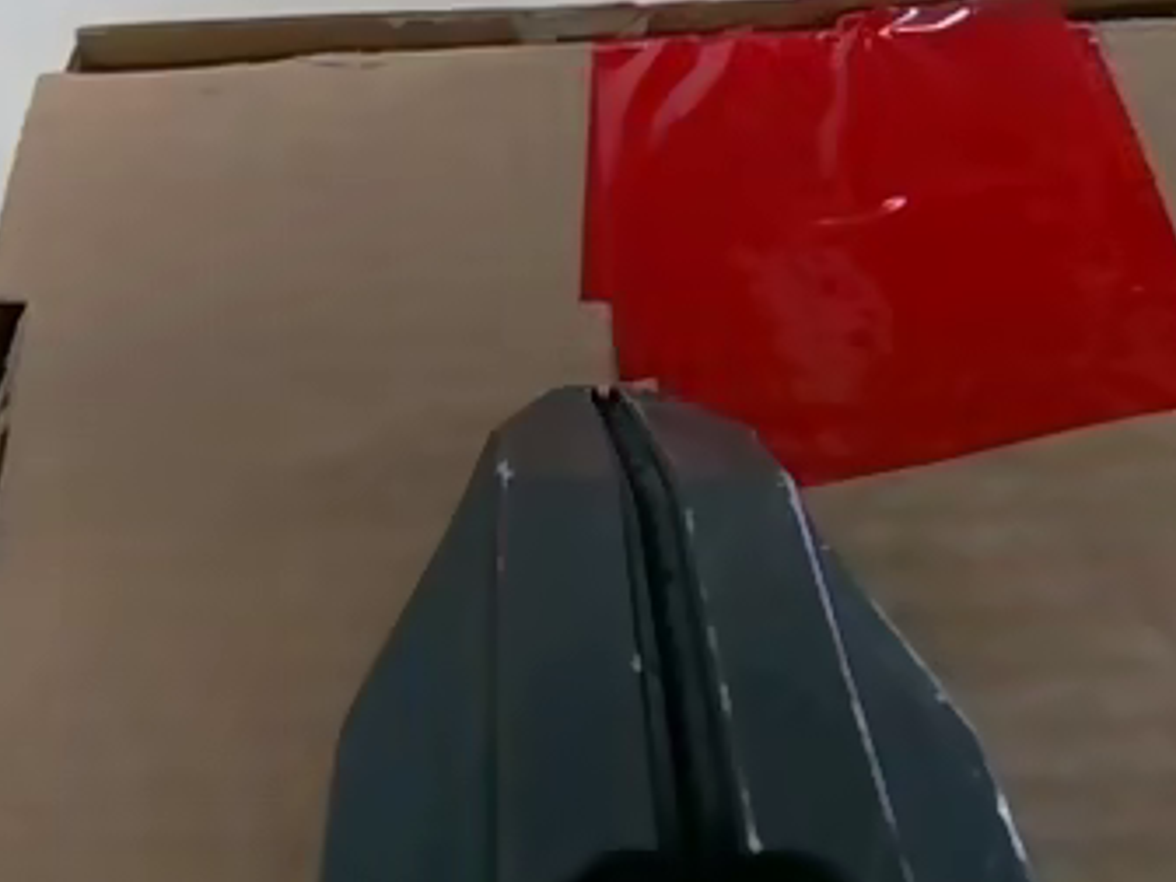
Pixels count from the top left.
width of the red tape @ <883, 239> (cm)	4.9
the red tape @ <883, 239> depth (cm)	11.4
